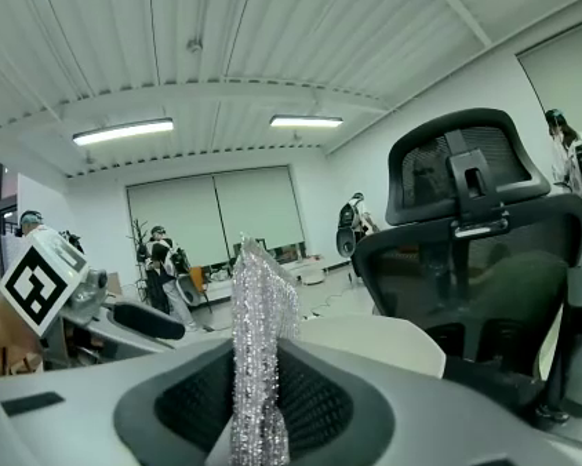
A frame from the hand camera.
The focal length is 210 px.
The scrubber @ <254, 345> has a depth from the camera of 3 inches.
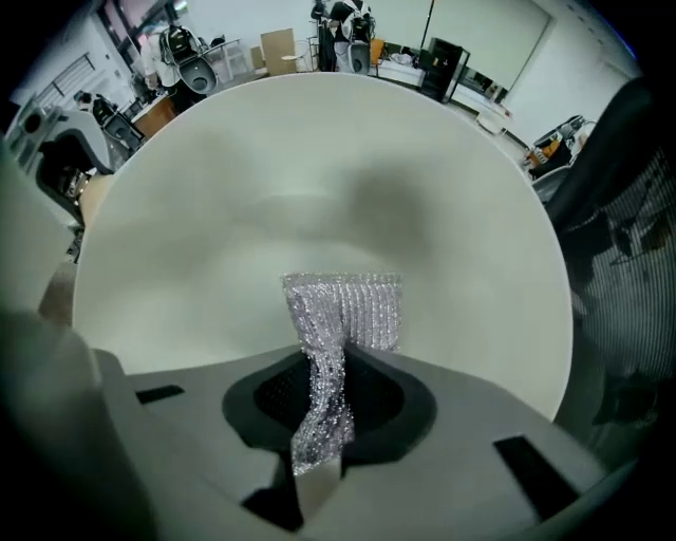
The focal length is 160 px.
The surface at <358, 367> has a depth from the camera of 3 inches.
